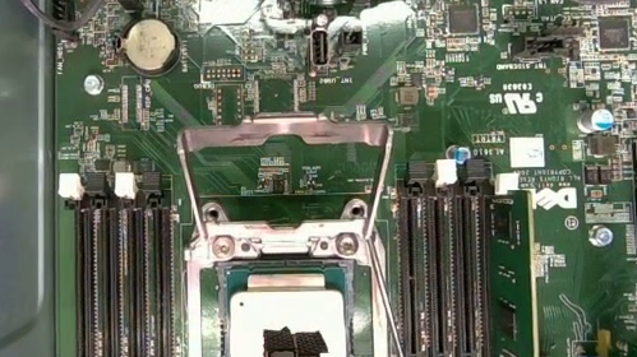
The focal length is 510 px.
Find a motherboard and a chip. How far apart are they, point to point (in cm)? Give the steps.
Motherboard: at (412, 174), depth ≈ 18.5 cm
Chip: at (614, 27), depth ≈ 19.5 cm
Gap in the image plane ≈ 10.0 cm
Depth gap = 19.5 − 18.5 = 1.0 cm
Distance = √(gap in the image plane² + depth gap²) = √(10.0² + 1.0²) = 10.0 cm
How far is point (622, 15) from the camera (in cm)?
19.6
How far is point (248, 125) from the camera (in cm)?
18.4
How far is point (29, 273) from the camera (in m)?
0.183
